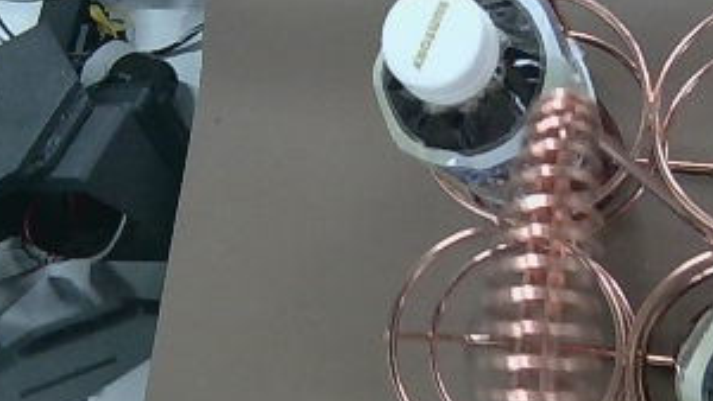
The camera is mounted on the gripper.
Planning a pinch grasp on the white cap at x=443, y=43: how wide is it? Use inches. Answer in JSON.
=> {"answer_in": 1.3}
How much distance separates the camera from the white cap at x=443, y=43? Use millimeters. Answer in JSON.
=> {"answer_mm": 302}
